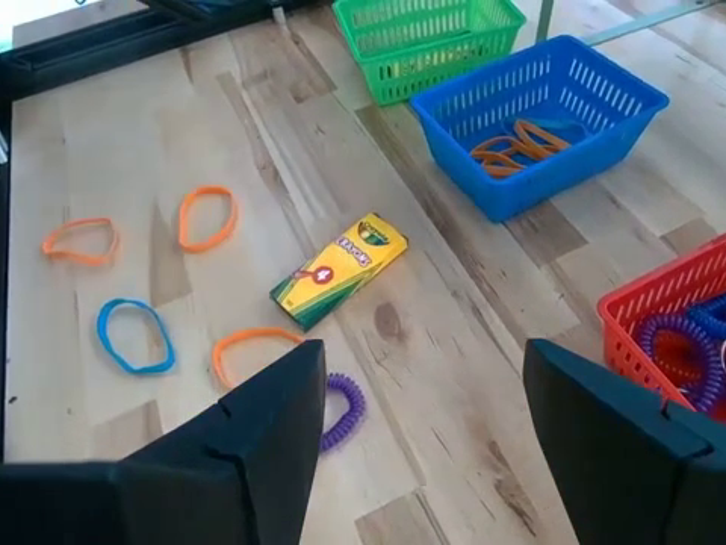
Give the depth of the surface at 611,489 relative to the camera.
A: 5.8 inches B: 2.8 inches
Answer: B
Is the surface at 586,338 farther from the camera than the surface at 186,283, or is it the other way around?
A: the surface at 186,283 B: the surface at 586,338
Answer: A
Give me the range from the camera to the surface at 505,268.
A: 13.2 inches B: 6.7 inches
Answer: A
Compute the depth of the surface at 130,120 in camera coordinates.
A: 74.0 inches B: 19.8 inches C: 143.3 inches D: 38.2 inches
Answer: B
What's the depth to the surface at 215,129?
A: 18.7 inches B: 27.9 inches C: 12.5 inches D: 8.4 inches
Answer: A
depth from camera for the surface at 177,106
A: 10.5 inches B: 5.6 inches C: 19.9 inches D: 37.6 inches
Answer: C
